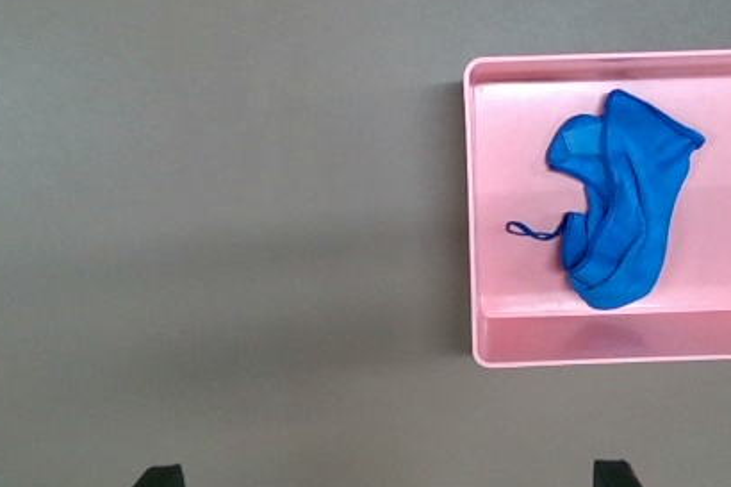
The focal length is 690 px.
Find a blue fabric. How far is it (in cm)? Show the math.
Location: (628, 154)
Opposite edges: (569, 278), (658, 109)
Span in pixels = sqrt((658 - 569)**2 + (278 - 109)**2) = 191 px
Actual span ~ 16.8 cm
Depth = focal length * actual span / span in pixels = 690 * 16.8 / 191 = 60.7 cm
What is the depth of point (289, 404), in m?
0.667
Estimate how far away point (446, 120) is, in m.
0.622
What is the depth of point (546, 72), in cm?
58.7
